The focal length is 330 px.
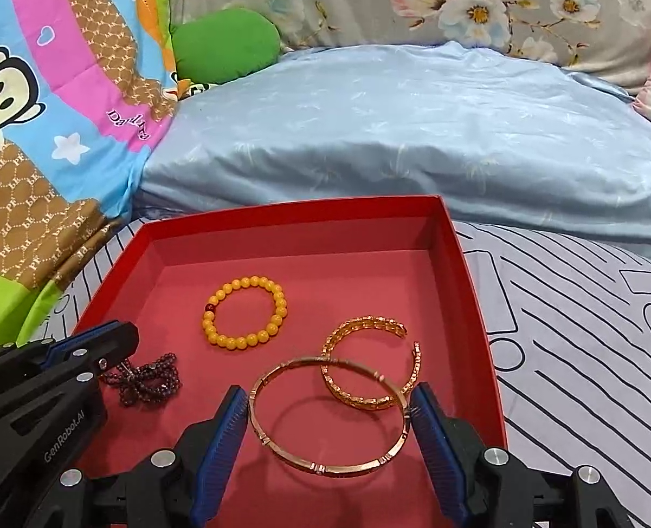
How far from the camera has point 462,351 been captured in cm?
15.8

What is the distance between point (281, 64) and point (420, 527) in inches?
40.46

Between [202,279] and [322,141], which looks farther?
[322,141]

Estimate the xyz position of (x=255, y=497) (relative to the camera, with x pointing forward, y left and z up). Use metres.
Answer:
(0.132, 0.035, -0.112)

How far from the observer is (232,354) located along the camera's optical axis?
0.201 m

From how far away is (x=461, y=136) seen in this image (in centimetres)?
33.8

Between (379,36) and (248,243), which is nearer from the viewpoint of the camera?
(248,243)

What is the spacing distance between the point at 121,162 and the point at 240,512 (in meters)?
0.480

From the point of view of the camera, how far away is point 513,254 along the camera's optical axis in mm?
233

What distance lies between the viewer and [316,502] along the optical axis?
128mm

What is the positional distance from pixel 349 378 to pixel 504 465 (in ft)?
0.388

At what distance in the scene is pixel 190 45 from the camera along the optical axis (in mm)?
753

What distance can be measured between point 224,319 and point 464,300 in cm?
15.6

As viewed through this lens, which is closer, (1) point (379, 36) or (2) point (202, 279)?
(2) point (202, 279)

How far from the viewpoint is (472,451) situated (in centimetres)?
7.2

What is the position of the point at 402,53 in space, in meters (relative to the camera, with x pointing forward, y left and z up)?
(0.787, -0.207, 0.594)

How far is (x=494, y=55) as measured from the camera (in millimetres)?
764

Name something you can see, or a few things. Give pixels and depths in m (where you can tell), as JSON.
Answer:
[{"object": "thin rose-gold bangle", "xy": [328, 416]}, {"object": "red tray", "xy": [479, 324], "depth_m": 0.136}, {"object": "yellow bead bracelet", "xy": [245, 320]}, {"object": "striped sheet", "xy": [626, 378]}, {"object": "gold open cuff", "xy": [332, 339], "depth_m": 0.194}, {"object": "dark red bead bracelet", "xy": [149, 381]}]
